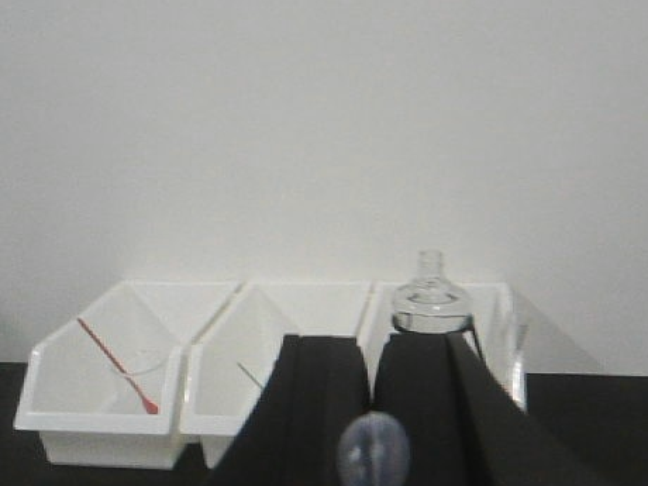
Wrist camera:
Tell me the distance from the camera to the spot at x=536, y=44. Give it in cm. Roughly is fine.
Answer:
That's 71 centimeters.
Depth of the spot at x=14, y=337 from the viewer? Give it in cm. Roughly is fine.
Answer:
I'd estimate 94 centimeters.
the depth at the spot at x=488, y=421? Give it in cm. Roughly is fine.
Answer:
About 9 centimeters.
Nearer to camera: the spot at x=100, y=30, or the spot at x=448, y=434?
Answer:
The spot at x=448, y=434 sits closer.
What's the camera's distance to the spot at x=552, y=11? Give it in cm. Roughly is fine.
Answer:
70 centimeters, roughly.
